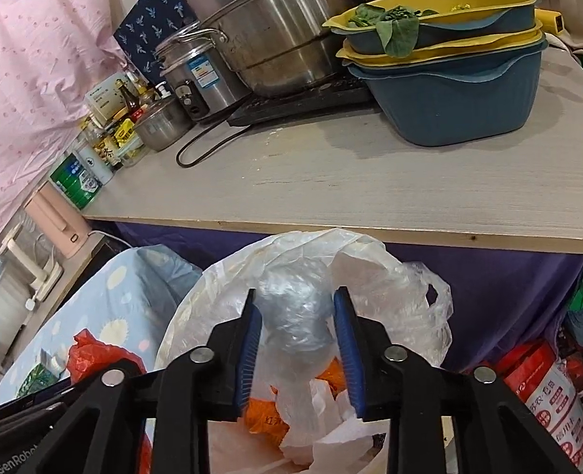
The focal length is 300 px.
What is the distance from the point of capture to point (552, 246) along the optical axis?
0.501ft

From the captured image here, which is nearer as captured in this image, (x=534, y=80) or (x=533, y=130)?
(x=534, y=80)

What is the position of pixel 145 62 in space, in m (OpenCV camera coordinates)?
(-0.625, -0.729, 1.004)

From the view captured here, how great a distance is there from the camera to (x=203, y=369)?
0.073 metres

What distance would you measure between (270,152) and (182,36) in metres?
0.228

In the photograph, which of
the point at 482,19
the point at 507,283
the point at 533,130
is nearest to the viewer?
the point at 482,19

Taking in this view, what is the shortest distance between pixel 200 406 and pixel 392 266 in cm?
17.6

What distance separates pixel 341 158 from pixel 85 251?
2.668 feet

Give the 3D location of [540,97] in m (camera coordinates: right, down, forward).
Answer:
(0.308, -0.168, 0.241)

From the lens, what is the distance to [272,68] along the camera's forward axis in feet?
1.311

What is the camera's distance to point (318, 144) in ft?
1.242

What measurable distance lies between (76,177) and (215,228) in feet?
2.742

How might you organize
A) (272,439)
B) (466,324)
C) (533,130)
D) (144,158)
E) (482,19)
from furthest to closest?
(144,158) → (466,324) → (272,439) → (533,130) → (482,19)

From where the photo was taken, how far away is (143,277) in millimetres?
451

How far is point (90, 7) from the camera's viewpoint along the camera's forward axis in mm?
737

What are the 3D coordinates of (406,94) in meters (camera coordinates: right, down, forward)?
(0.100, -0.124, 0.227)

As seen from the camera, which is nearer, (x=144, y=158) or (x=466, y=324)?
(x=466, y=324)

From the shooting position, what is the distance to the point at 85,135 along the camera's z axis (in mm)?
983

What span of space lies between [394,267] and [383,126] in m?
0.210

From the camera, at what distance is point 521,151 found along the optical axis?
21.1cm

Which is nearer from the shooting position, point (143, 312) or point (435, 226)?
point (435, 226)

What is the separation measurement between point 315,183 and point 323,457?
0.266 metres

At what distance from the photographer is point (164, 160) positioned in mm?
691
